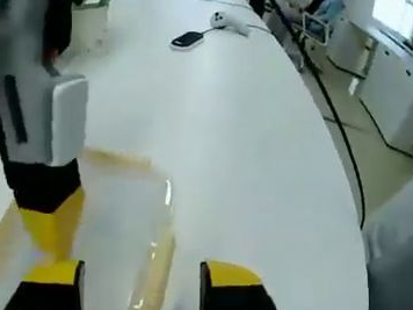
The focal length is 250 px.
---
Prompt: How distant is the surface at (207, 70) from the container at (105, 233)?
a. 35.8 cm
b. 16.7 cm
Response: a

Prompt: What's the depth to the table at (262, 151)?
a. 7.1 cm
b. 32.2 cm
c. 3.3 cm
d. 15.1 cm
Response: b

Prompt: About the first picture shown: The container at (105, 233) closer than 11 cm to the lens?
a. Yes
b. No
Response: b

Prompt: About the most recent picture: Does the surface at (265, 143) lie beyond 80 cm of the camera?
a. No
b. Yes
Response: a

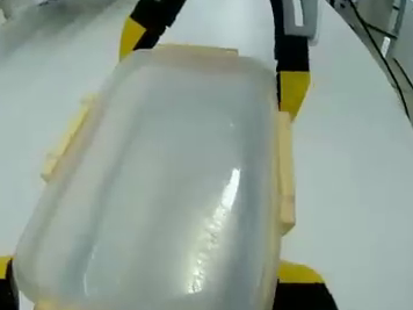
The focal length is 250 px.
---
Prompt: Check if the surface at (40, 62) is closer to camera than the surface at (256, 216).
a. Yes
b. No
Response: b

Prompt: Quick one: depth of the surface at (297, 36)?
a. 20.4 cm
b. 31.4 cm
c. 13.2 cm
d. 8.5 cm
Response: c

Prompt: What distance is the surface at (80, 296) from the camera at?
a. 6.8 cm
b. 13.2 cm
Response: a

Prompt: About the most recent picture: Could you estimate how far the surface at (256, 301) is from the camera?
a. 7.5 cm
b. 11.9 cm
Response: a

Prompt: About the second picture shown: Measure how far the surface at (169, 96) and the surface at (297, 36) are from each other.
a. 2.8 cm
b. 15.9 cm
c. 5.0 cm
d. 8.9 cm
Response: d

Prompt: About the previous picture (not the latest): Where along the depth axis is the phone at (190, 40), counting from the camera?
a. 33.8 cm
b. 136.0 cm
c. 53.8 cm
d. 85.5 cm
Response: c

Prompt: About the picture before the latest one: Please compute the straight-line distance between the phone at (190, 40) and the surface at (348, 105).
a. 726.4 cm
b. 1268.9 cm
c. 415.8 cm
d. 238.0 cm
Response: d

